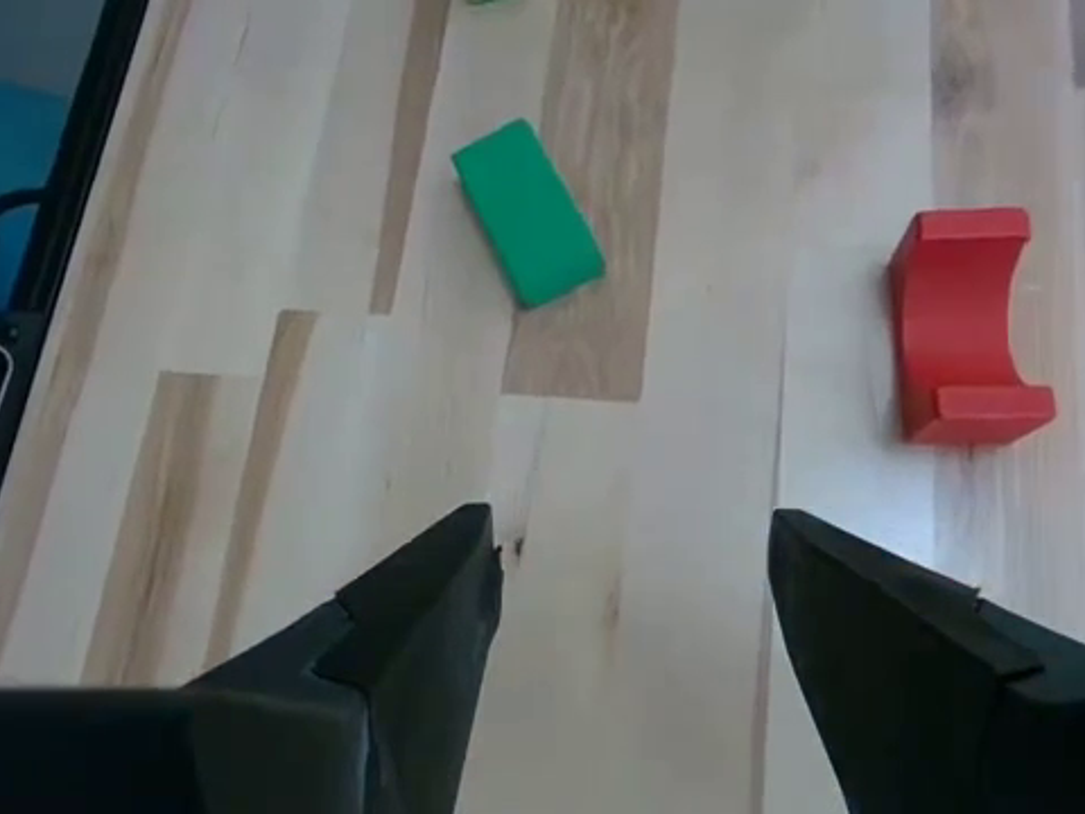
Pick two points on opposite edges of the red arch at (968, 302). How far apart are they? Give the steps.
Actual size ≈ 6.4 cm
Opposite edges: (961, 211), (981, 445)
Size in pixels = √((981 - 961)² + (445 - 211)²) = 235 px
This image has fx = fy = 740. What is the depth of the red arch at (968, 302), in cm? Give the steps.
Distance = focal length × actual size / size in pixels = 740 × 6.4 / 235 = 20.2 cm
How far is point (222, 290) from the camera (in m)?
0.271
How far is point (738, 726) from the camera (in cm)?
20.3
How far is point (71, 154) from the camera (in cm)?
30.0
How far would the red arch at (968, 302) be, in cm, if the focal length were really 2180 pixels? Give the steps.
Distance = focal length × actual size / size in pixels = 2180 × 6.4 / 235 = 59.4 cm
